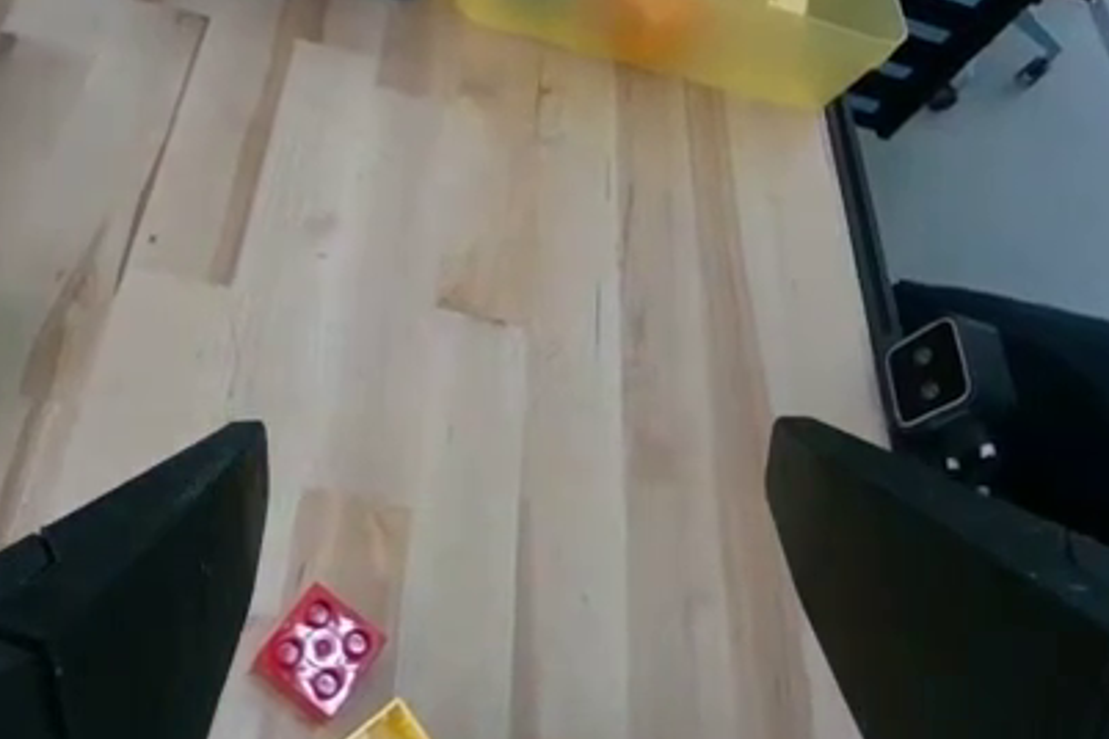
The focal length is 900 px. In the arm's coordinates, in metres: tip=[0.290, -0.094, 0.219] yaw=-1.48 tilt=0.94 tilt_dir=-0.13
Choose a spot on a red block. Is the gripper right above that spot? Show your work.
Red block: pixel (318, 652)
Going straight down, the gripper lands at: (290, 700)
Error right in the picture ~ 0.007 m
Error up in the picture ~ 0.014 m
Picture right, in the arm's axes = (cos(yaw), sin(yaw)) = (cos(-1.48), sin(-1.48)) = (0.091, -0.996)
Picture up, in the arm's axes = (-sin(yaw), cos(yaw)) = (0.996, 0.091)
Move = error right * picture right + error up * picture up = 0.007 * (0.091, -0.996) + 0.014 * (0.996, 0.091) = (0.015, -0.006) m
Target = tip + move = (0.290, -0.094) + (0.015, -0.006) = (0.305, -0.100) m
Distance to move = sqrt(0.015**2 + (-0.006)**2) = 0.016 m
Lined up (within 0.02 m)? 0.016 < 0.02, so yes
